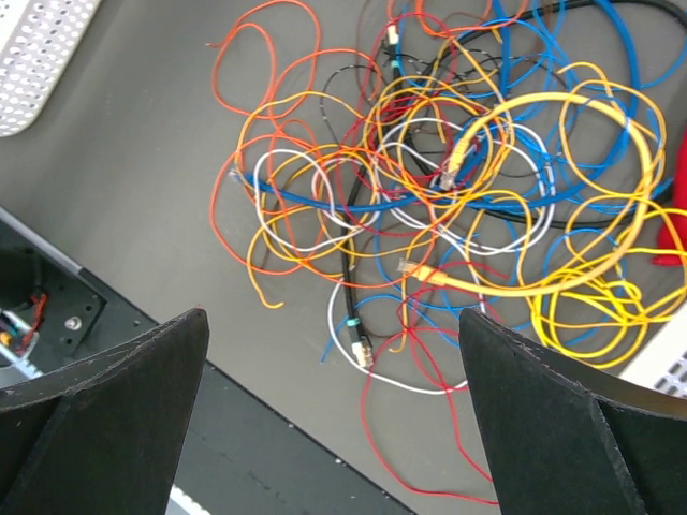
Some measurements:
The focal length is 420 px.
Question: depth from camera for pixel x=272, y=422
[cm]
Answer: About 39.2 centimetres.

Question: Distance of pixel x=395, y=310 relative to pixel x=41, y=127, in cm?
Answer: Best guess: 44.0 centimetres.

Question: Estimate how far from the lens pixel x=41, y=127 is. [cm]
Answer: 46.5 centimetres or so.

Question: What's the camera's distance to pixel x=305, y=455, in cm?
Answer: Close to 38.3 centimetres.

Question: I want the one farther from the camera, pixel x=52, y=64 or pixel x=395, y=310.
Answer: Pixel x=52, y=64.

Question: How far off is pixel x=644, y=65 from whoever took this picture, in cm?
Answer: 35.2 centimetres, roughly.

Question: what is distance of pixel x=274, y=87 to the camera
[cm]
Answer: About 41.3 centimetres from the camera.

